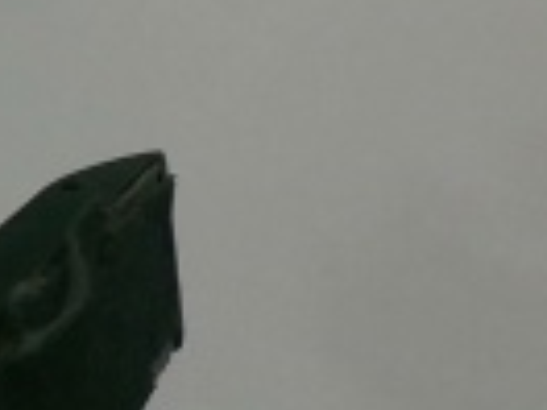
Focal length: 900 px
- Pixel <428, 142> or pixel <126, 89>: which one is farther away from the camera?
- pixel <126, 89>
